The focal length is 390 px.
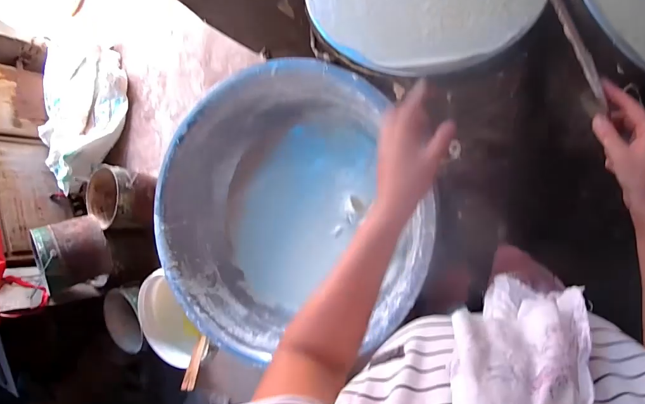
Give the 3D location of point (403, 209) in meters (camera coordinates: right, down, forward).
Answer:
(0.083, 0.007, 0.395)

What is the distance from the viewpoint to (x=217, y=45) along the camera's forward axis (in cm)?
171.2

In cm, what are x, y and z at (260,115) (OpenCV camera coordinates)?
(-13.1, -17.6, 78.7)

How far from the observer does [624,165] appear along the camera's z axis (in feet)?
0.954

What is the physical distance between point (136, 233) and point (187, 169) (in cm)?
121.4

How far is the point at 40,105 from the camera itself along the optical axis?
1.769 metres

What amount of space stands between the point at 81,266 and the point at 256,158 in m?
1.079

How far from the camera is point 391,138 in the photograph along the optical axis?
1.357 ft

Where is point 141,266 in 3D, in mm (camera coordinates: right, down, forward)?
(-853, 306, 1667)

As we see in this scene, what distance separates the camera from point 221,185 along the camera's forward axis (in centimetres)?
86.6

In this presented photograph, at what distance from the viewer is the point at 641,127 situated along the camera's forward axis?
286 mm

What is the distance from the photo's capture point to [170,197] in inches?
30.23

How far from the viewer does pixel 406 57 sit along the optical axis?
0.477 meters

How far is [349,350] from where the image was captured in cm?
38.7
